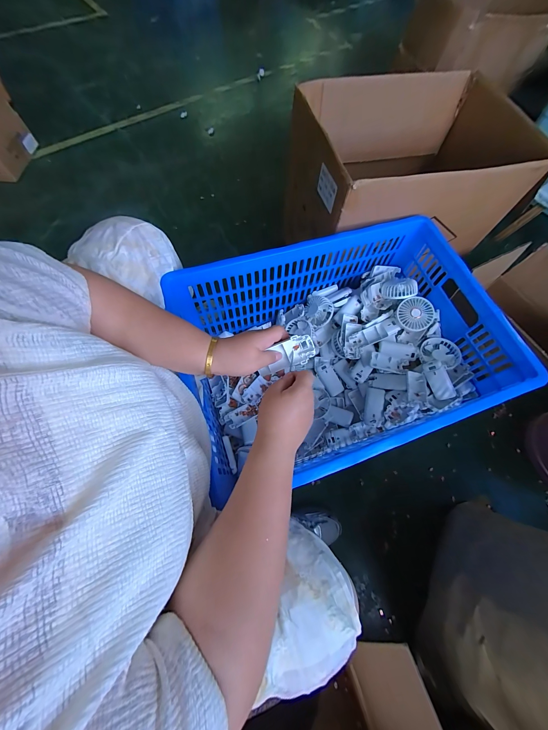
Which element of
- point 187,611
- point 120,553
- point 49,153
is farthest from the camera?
point 49,153

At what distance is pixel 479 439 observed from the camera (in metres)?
0.801

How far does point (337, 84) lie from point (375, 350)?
2.240ft

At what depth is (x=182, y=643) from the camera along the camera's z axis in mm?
240

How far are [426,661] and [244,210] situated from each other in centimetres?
144.3

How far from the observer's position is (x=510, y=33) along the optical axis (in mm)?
866

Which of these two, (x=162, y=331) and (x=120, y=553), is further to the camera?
(x=162, y=331)

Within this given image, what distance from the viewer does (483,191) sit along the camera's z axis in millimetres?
617

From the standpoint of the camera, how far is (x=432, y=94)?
0.717 metres

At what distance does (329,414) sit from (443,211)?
58.0 centimetres

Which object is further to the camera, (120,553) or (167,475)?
(167,475)

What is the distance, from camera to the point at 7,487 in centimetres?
19.0

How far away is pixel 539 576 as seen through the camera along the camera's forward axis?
0.439 metres

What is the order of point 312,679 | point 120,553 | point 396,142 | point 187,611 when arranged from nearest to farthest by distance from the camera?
point 120,553 < point 187,611 < point 312,679 < point 396,142

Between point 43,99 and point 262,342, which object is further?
point 43,99

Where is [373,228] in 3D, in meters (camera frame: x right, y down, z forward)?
(0.233, -0.319, 0.622)

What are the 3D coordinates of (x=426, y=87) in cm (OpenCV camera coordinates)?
(41.1, -74.6, 70.5)

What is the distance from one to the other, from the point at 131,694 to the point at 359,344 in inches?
25.93

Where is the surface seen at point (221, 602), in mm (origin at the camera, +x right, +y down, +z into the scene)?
(-49, 226, 266)

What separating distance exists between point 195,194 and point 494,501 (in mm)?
1507

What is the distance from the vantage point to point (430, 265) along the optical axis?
2.115ft

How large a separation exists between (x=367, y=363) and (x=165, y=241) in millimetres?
538

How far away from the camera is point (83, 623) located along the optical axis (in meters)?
0.182
